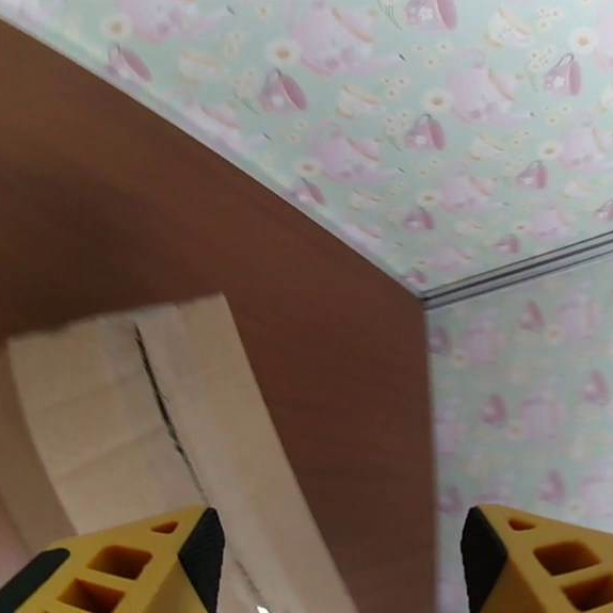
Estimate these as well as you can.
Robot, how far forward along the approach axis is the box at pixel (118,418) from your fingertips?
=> 6.9 centimeters.
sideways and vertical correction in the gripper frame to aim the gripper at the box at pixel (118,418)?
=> 9.9 centimeters to the left, then 3.8 centimeters down.
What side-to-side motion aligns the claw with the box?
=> 9.9 centimeters to the left.
